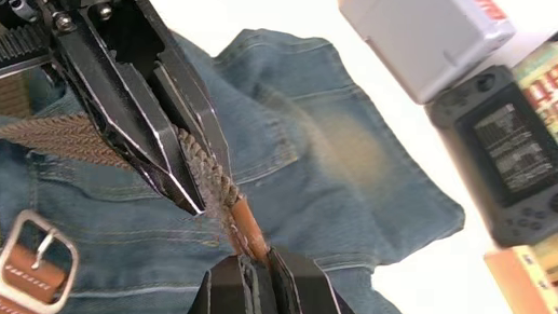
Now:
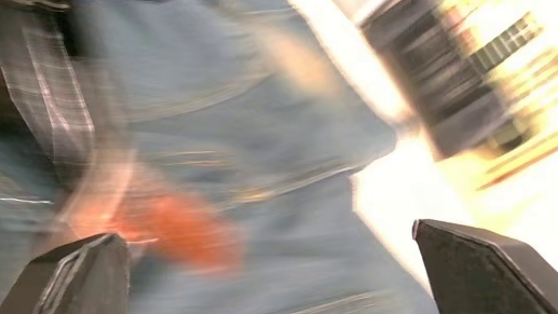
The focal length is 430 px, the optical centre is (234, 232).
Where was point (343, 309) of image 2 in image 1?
out of view
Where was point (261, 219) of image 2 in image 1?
hidden
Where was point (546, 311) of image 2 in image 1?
on the gripper
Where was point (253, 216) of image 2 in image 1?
hidden
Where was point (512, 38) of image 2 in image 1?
out of view
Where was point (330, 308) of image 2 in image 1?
out of view
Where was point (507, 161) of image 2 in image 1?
out of view
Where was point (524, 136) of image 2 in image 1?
out of view
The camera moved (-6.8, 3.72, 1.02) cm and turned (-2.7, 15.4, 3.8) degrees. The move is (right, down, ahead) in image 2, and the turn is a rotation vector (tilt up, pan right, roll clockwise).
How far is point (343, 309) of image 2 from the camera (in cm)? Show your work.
Same point in image 1: out of view, so can't triangulate
Depth ≈ 25.3 cm
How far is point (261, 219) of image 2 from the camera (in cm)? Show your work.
Same point in image 1: hidden, so can't triangulate
Depth ≈ 25.4 cm
